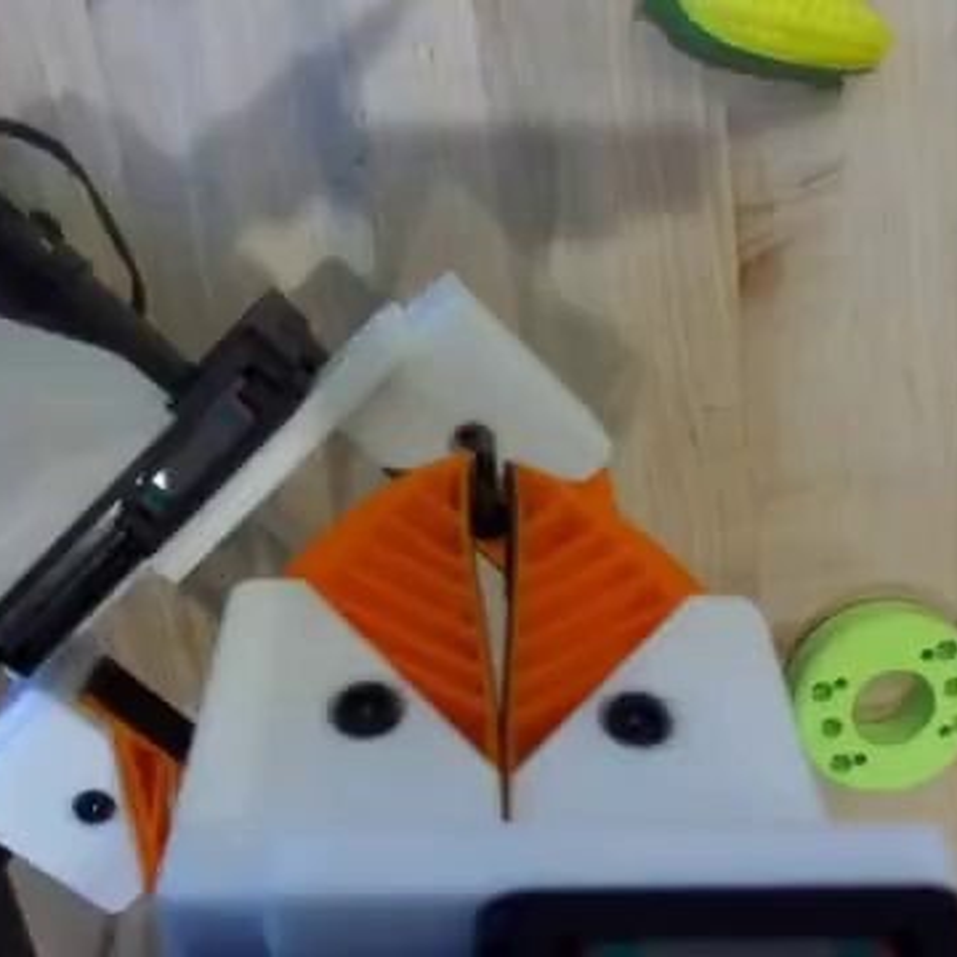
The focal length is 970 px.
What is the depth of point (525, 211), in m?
0.377
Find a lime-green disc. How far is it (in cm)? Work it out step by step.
Location: (886, 639)
Opposite edges: (859, 603), (919, 783)
Span in pixels = √((919 − 859)² + (783 − 603)²) = 190 px
Real span ≈ 8.9 cm
Distance = focal length × real span / span in pixels = 970 × 8.9 / 190 = 45.4 cm
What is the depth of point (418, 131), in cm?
36.6
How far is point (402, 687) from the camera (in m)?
0.134
